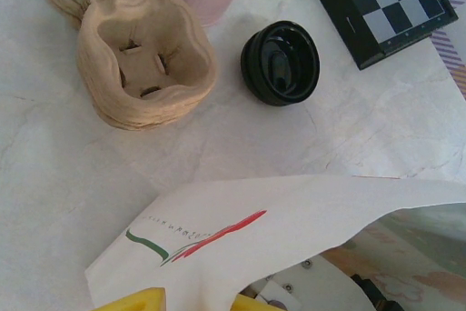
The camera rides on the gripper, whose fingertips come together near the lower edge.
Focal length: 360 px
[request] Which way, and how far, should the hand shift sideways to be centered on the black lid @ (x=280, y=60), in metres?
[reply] right by 0.114 m
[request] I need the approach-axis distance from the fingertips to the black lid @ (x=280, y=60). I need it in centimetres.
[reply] 35.4 cm
